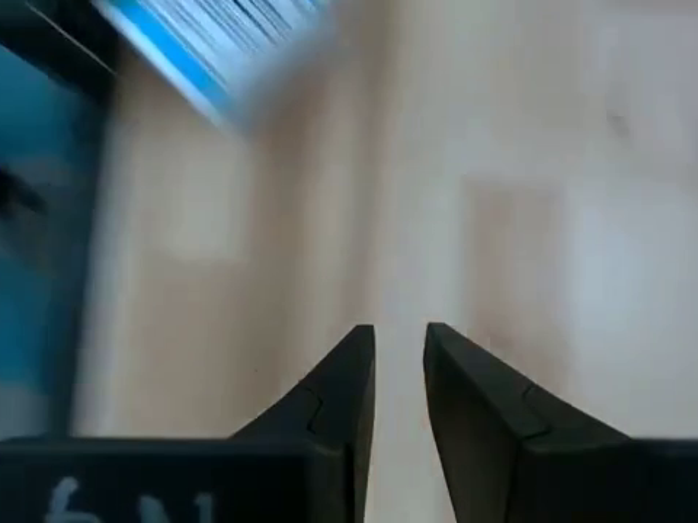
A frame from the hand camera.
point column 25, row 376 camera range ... 18.2 cm.
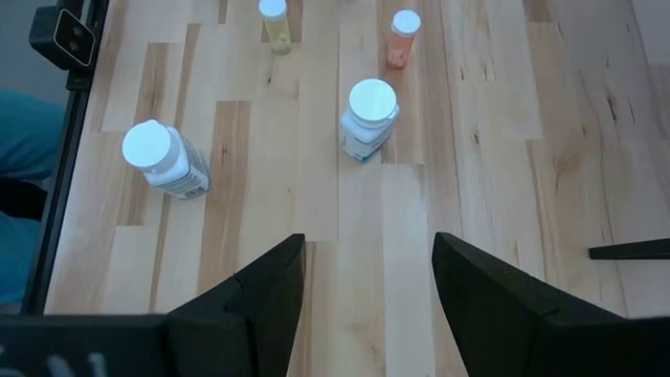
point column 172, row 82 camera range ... 37.6 cm.
